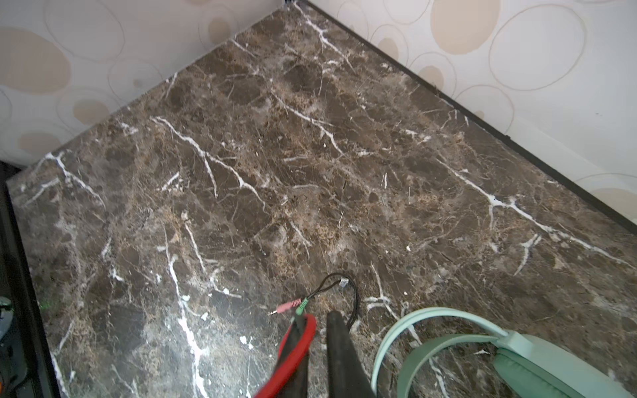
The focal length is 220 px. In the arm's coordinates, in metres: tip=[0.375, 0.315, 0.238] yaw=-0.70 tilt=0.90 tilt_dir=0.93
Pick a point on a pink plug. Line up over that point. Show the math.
Pink plug: at (295, 303)
Where the gripper would land: (328, 310)
Gap right in the image ≈ -0.045 m
Gap up in the image ≈ 0.008 m
Image right, in the arm's axes = (cos(yaw), sin(yaw)) = (cos(-0.70), sin(-0.70)) = (0.765, -0.644)
Image up, in the arm's axes = (-sin(yaw), cos(yaw)) = (0.644, 0.765)
Move = gap right * image right + gap up * image up = -0.045 * (0.765, -0.644) + 0.008 * (0.644, 0.765) = (-0.029, 0.035) m
New position = tip + move = (0.375, 0.315) + (-0.029, 0.035) = (0.346, 0.350) m
Length of the move = sqrt((-0.029)^2 + 0.035^2) = 0.045 m
Lined up before the move (within 0.02 m)? 0.045 >= 0.02, so no
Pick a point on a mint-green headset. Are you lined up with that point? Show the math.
Mint-green headset: at (542, 372)
Where the gripper would land: (328, 310)
Gap right in the image ≈ 0.192 m
Gap up in the image ≈ -0.046 m
Image right, in the arm's axes = (cos(yaw), sin(yaw)) = (cos(-0.70), sin(-0.70)) = (0.765, -0.644)
Image up, in the arm's axes = (-sin(yaw), cos(yaw)) = (0.644, 0.765)
Move = gap right * image right + gap up * image up = 0.192 * (0.765, -0.644) + (-0.046) * (0.644, 0.765) = (0.117, -0.159) m
New position = tip + move = (0.375, 0.315) + (0.117, -0.159) = (0.492, 0.156) m
Length of the move = sqrt(0.117^2 + (-0.159)^2) = 0.197 m
Lined up (within 0.02 m)? 0.197 >= 0.02, so no
